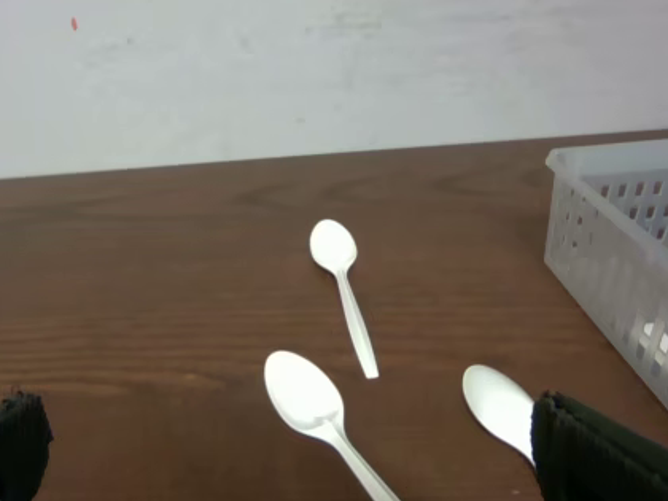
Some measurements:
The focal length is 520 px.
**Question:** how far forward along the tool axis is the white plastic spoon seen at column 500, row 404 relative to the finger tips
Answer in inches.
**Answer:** About 6 inches

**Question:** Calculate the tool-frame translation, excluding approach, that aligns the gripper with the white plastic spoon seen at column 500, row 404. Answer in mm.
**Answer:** Right 122 millimetres and down 137 millimetres

